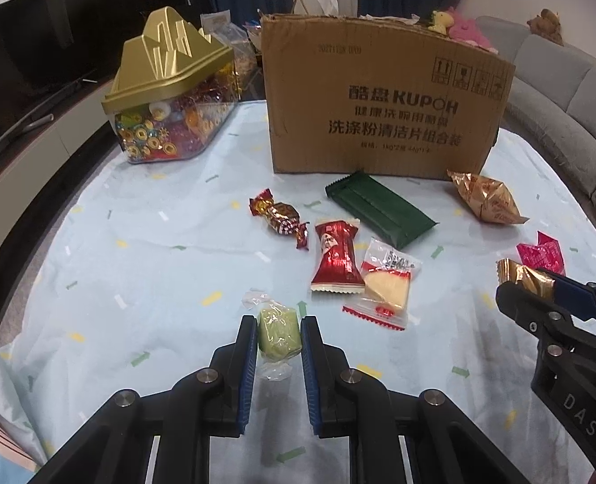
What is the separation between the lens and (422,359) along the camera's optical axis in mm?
147

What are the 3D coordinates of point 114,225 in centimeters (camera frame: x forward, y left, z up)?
(22.7, 17.9, 1.8)

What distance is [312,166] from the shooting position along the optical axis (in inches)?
10.20

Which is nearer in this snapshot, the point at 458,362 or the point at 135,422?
the point at 135,422

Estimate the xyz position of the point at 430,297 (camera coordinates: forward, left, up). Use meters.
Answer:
(0.176, -0.094, -0.038)

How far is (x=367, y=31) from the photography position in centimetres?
15.7

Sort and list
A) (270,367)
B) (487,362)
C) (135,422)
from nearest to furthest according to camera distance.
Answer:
(135,422) → (270,367) → (487,362)

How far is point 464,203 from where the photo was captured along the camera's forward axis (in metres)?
0.243

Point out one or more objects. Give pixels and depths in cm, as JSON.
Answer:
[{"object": "worktop", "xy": [112, 273], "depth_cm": 19.0}, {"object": "green candy", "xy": [278, 335], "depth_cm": 10.9}]

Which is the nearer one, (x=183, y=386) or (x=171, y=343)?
(x=183, y=386)

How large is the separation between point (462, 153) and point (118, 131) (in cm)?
38.9

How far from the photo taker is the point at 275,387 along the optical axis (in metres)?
0.139

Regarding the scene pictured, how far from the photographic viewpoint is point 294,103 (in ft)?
0.680

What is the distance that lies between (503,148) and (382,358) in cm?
40.5

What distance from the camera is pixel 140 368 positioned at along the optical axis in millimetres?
141

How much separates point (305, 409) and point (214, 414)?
0.290 ft

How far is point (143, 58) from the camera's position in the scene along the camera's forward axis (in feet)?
0.697

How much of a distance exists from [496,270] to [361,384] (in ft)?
0.632
